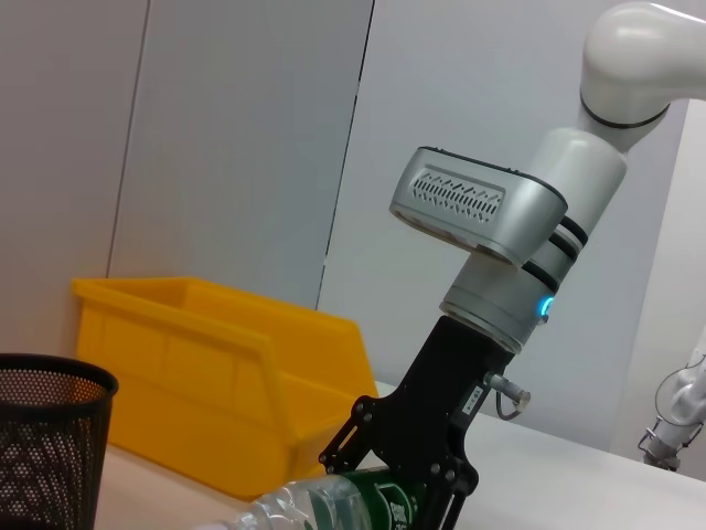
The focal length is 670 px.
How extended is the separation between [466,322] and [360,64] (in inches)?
22.67

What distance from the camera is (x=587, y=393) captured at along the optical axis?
799 mm

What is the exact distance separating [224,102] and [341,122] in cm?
24.8

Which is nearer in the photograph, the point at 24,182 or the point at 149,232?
the point at 24,182

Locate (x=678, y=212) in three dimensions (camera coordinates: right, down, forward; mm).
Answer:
(1070, -178, 2177)

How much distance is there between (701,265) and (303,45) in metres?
1.868

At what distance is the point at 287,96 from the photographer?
28.96 inches

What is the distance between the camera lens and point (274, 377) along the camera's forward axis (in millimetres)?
443

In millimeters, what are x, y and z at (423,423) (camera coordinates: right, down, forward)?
(43, 87, 375)

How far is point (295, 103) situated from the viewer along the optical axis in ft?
2.469

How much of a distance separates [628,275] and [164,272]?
0.516 meters

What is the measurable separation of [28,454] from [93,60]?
0.307 metres

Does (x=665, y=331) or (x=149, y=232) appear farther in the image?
(x=665, y=331)

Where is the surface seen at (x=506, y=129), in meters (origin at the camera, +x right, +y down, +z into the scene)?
(0.196, -0.168, 0.821)

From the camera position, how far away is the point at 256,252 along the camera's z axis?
0.752m

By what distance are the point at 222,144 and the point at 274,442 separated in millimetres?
320

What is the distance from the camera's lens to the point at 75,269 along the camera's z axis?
1.720 ft

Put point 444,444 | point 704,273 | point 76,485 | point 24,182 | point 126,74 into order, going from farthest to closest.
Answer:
point 704,273
point 126,74
point 24,182
point 444,444
point 76,485

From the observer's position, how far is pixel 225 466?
1.541ft

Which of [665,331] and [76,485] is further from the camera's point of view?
[665,331]

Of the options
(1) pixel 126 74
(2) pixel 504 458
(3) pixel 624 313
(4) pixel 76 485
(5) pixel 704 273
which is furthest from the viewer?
(5) pixel 704 273

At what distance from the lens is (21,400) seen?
14.47 inches

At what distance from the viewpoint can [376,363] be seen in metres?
0.896
